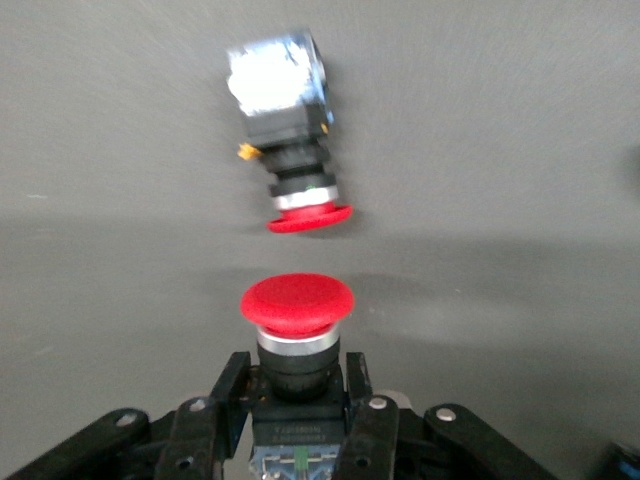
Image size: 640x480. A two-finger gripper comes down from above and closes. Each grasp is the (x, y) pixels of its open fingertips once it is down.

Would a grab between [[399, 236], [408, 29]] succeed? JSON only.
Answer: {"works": false, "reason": "misses"}

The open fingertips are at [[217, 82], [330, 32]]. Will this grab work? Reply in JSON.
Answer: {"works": true}

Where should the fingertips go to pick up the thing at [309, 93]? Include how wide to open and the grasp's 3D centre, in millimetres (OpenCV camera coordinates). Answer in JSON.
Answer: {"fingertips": [[238, 155], [360, 123]], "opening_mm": 58, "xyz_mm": [-11, -47, 176]}

